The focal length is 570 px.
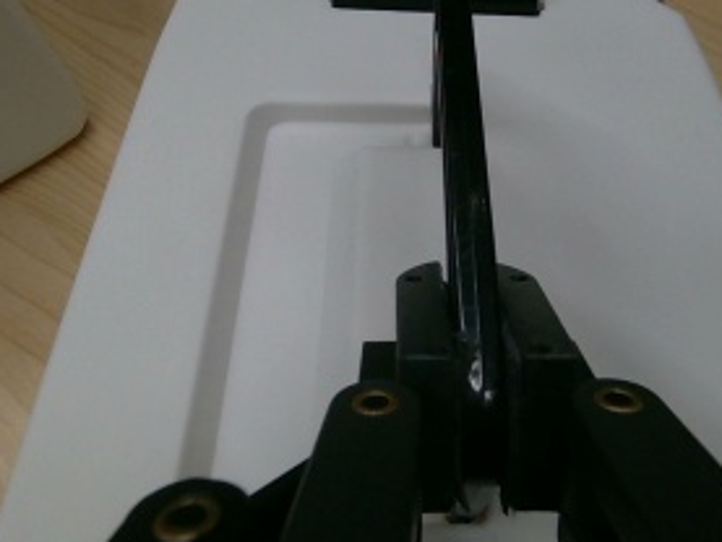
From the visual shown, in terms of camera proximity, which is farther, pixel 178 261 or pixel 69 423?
pixel 178 261

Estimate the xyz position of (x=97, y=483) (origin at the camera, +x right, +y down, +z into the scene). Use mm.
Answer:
(-47, 38, 106)

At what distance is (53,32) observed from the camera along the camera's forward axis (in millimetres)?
291

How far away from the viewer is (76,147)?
25.9 centimetres

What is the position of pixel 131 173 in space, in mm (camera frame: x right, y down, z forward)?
(-66, -28, 170)

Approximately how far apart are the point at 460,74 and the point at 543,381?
0.066m

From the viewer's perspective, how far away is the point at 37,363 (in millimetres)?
219

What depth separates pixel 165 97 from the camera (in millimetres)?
184

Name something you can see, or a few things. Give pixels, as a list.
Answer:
- lid [590, 201]

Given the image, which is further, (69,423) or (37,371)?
(37,371)

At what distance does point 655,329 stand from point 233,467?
0.107 m

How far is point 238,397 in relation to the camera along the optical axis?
0.135 meters

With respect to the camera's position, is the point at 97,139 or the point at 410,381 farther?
the point at 97,139

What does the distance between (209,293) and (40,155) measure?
16.1 centimetres

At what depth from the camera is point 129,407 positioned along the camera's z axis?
118 millimetres

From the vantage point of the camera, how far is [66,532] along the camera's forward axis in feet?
0.328

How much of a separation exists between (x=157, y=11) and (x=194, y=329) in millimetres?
218

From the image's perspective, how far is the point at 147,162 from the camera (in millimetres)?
172
